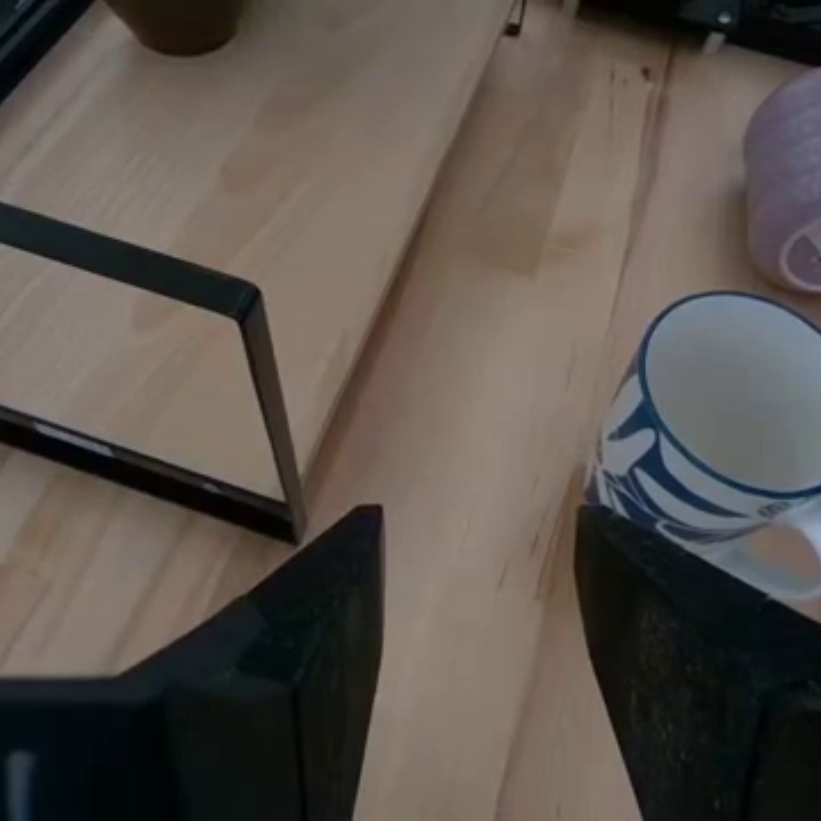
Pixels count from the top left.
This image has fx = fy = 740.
**Question:** When packing items in order from the camera's right side to its left side, would the gripper be packed after the handle near [817, 521]?
**Answer:** yes

**Question:** Does the white blue-patterned mug near [735, 434] fall inside the left half of the frame?
**Answer:** no

